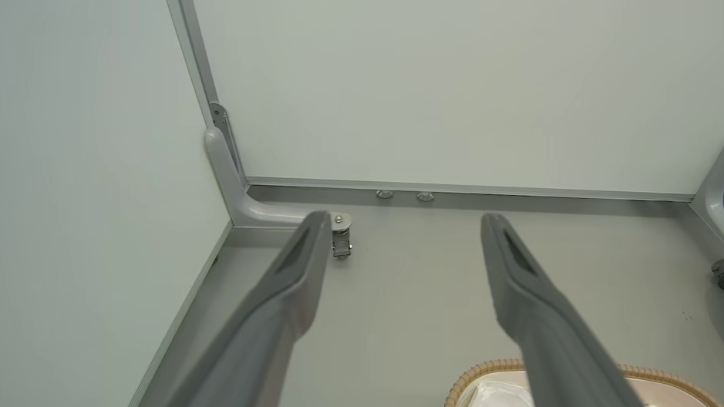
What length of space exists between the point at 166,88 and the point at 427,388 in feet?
1.715

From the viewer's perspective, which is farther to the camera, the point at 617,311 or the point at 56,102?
the point at 617,311

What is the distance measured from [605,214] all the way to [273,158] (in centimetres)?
71.4

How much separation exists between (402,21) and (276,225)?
39.3 cm

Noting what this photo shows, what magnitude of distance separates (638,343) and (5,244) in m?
0.769

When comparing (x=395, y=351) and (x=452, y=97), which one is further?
(x=452, y=97)

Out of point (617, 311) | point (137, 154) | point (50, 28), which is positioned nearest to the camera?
point (50, 28)

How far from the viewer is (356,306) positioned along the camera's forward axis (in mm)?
626

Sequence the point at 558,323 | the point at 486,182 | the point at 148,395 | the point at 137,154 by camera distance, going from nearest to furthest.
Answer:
the point at 558,323, the point at 137,154, the point at 148,395, the point at 486,182

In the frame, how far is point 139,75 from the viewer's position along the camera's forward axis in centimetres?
43.2

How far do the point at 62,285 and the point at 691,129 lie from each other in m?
0.925

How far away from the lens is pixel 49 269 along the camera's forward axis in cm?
33.4

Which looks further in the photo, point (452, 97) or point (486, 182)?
point (486, 182)

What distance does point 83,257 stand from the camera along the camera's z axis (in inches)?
14.53

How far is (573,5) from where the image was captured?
20.50 inches

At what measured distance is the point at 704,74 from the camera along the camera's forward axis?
554 millimetres

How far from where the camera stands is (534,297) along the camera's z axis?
7.5 cm

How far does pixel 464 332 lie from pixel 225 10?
61.9cm

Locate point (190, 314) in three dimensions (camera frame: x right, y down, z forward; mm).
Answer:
(-276, 180, 632)

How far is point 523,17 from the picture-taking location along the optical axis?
0.540 m

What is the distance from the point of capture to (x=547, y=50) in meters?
0.565

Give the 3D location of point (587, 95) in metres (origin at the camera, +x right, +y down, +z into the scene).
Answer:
(0.383, -0.185, 0.600)

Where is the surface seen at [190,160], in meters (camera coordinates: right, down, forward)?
(-0.238, -0.060, 0.543)
